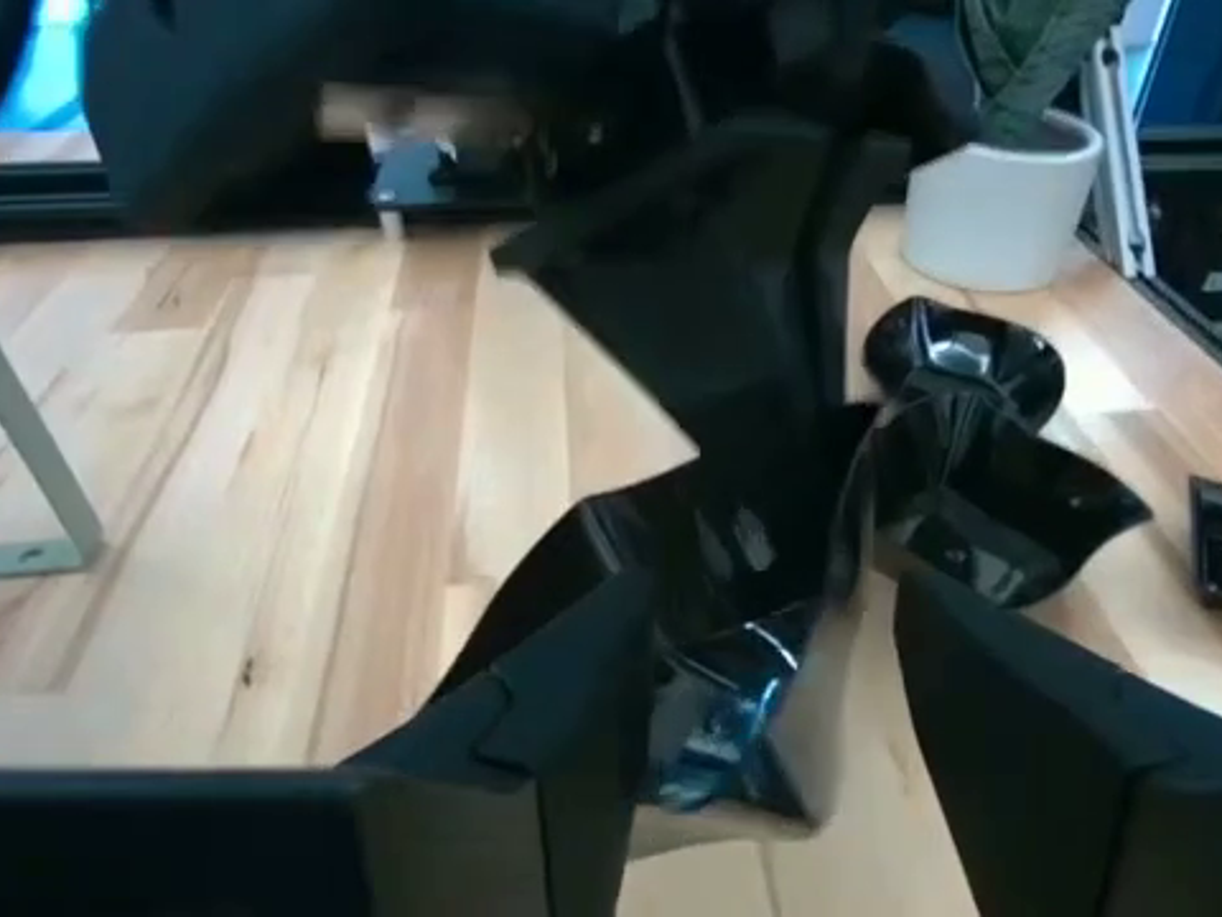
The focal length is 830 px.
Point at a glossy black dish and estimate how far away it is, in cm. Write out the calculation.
Location: (940, 347)
Edge pixels: (866, 337), (1064, 382)
Span in the image = sqrt((1064 - 866)**2 + (382 - 337)**2) = 203 px
Real span ~ 8.5 cm
Distance from the camera = focal length * real span / span in the image = 830 * 8.5 / 203 = 34.8 cm
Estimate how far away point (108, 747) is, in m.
0.233
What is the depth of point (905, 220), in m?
0.478
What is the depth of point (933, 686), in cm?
9.3
